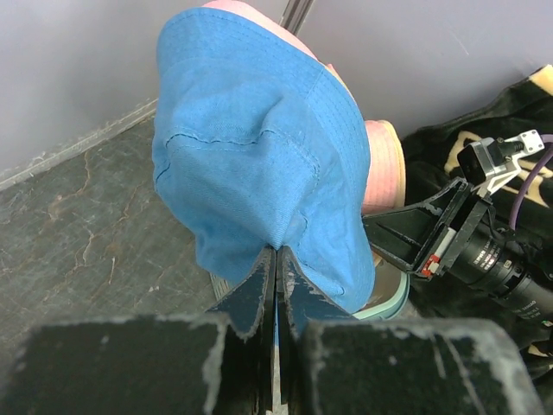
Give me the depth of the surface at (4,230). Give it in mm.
about 390 mm

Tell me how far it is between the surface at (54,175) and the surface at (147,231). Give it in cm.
about 13.8 cm

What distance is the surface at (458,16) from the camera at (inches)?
about 19.6 in

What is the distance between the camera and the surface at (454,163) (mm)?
about 485 mm

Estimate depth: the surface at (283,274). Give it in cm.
about 10.6 cm

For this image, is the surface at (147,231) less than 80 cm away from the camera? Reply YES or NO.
YES

